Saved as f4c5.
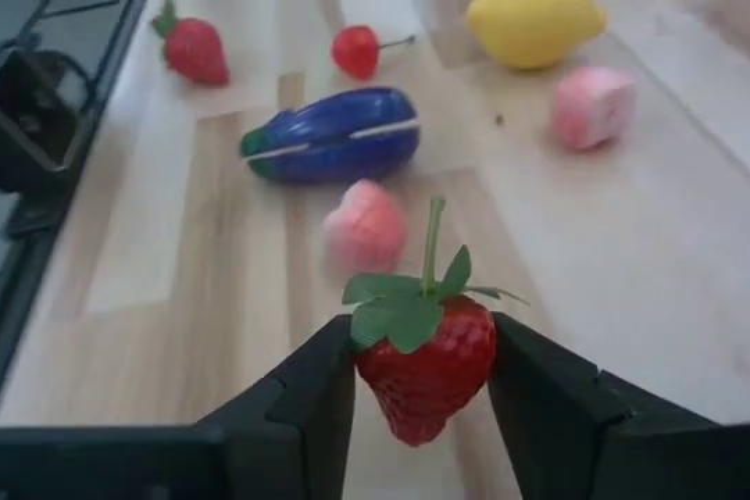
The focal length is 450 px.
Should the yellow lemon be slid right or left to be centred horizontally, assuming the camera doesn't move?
left
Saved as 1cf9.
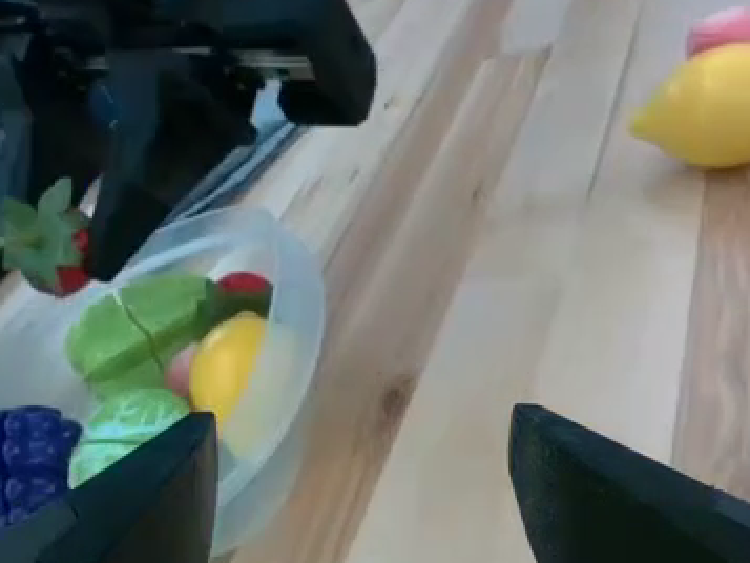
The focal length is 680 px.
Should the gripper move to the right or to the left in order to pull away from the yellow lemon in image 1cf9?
left
